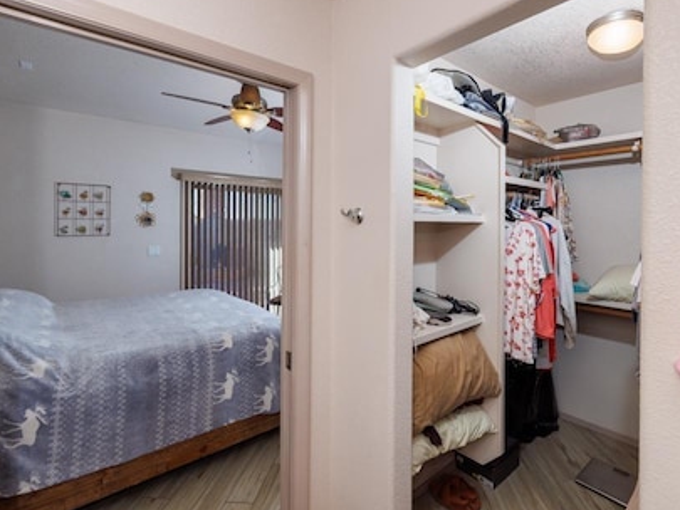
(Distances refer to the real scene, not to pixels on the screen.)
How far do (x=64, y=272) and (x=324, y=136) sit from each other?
374cm

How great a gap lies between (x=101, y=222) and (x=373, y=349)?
12.8ft

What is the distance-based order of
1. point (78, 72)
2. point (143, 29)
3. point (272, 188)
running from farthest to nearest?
point (272, 188)
point (78, 72)
point (143, 29)

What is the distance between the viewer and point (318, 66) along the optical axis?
4.75 ft

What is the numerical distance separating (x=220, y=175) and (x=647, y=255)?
4.70 m

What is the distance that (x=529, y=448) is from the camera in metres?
2.48

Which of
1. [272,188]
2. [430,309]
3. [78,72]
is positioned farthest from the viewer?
[272,188]

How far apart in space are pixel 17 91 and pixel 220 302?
248cm

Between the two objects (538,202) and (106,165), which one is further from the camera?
(106,165)

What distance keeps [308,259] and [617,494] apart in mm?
2169

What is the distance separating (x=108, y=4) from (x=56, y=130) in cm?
353

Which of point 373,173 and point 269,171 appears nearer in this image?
point 373,173

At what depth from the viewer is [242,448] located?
8.92 feet

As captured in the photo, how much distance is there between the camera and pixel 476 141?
75.3 inches

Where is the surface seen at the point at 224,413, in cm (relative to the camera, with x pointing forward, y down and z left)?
(245, 96, 69)

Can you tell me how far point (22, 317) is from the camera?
8.48 ft

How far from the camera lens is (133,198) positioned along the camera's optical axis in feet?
14.1

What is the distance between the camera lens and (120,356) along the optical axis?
220cm

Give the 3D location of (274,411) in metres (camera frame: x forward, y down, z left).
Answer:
(2.68, 1.05, 0.42)

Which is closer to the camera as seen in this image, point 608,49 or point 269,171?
point 608,49

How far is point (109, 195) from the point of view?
4.17 metres

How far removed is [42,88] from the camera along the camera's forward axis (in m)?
3.20

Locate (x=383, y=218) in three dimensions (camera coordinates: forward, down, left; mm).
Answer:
(1287, -137, -166)
